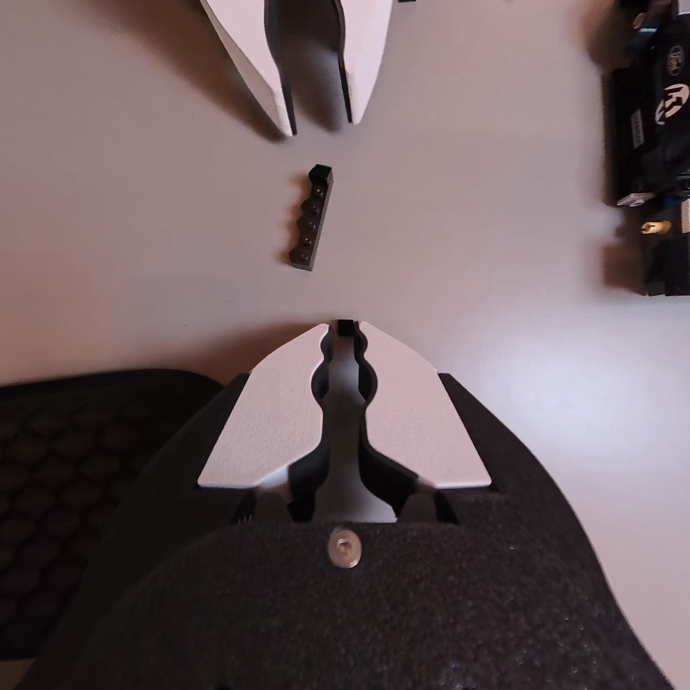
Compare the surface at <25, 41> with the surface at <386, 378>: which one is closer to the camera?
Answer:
surface at <386, 378>
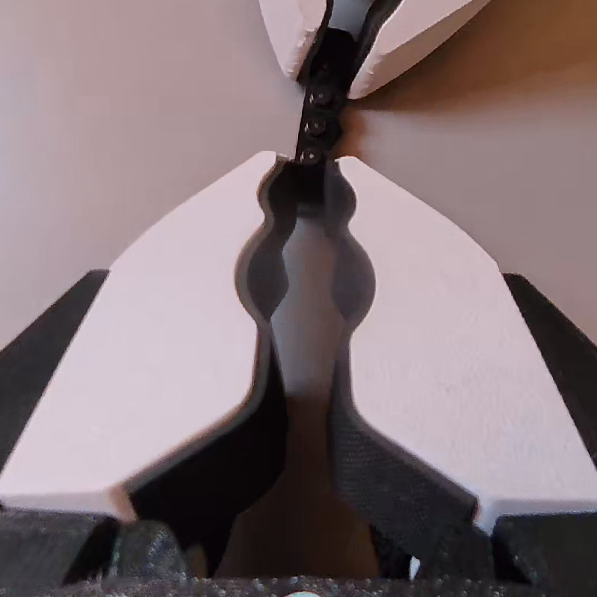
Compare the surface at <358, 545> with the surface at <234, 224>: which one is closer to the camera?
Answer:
surface at <234, 224>
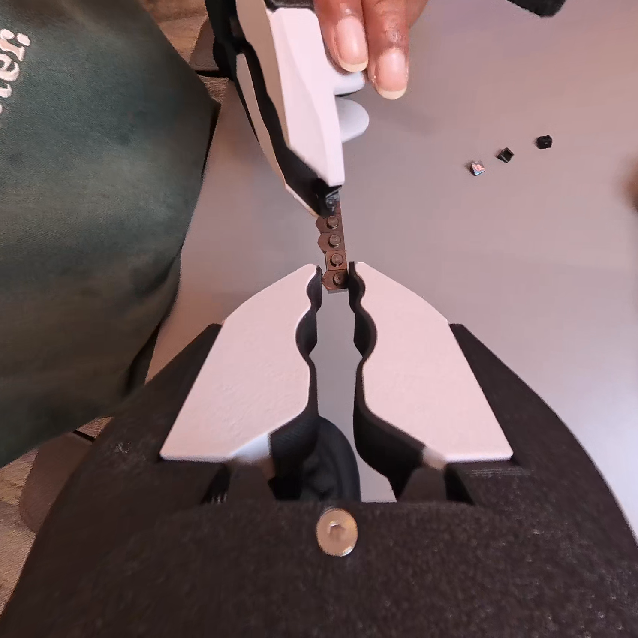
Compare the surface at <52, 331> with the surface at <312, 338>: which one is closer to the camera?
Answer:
surface at <312, 338>
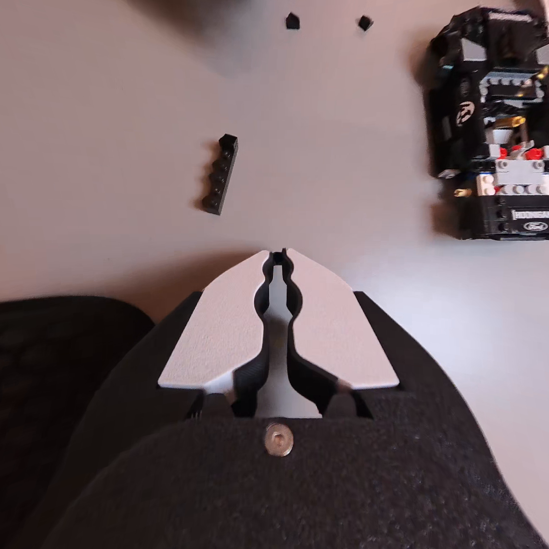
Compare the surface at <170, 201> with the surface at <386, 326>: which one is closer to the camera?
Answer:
surface at <386, 326>
